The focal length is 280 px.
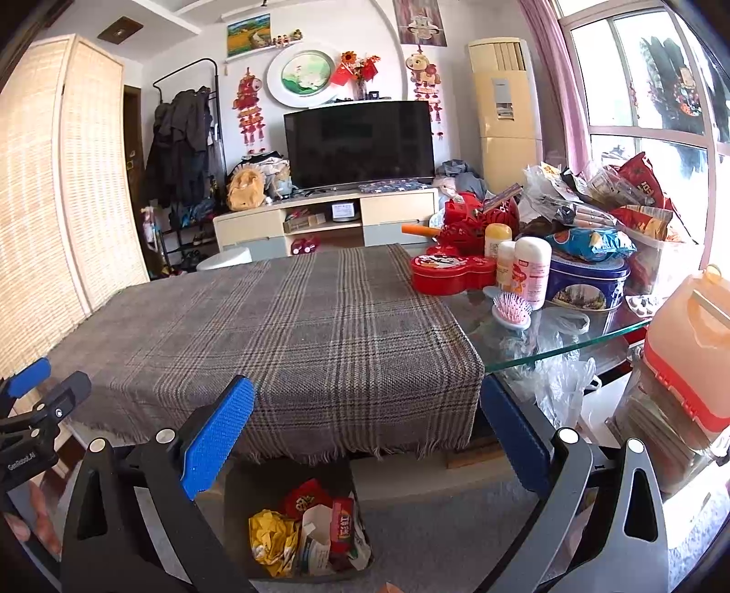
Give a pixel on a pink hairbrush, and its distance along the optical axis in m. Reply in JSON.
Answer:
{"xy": [513, 310], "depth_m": 0.351}

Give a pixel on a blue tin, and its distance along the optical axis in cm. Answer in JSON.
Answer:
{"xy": [586, 280], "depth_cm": 33.7}

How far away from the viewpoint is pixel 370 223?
168.7cm

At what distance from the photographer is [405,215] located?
166.4 centimetres

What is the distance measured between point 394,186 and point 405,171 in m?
0.323

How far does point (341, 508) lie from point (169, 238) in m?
2.592

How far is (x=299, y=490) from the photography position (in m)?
0.379

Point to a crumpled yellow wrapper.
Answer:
[271, 538]

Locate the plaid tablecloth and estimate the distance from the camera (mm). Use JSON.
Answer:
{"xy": [283, 328], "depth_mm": 404}

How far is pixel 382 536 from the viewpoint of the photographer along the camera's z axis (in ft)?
1.306

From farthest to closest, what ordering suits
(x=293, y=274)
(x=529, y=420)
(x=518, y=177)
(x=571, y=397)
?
(x=518, y=177), (x=293, y=274), (x=571, y=397), (x=529, y=420)

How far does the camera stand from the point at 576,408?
25.7 cm

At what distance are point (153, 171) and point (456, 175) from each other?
242.3 cm

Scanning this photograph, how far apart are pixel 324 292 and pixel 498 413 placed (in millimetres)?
440

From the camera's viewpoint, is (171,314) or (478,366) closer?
(478,366)

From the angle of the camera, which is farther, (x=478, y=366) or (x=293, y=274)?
(x=293, y=274)

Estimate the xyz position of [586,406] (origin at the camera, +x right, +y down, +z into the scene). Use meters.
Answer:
(0.350, 0.167, 0.315)

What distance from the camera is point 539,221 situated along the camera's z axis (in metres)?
0.493

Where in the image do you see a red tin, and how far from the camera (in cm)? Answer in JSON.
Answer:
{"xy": [451, 271], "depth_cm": 43.7}

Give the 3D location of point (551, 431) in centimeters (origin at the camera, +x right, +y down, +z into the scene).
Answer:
(5.7, 4.0, 6.5)

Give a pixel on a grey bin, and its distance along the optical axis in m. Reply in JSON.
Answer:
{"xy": [255, 483], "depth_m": 0.367}

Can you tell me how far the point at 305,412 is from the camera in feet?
0.969

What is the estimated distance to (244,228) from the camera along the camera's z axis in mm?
1674
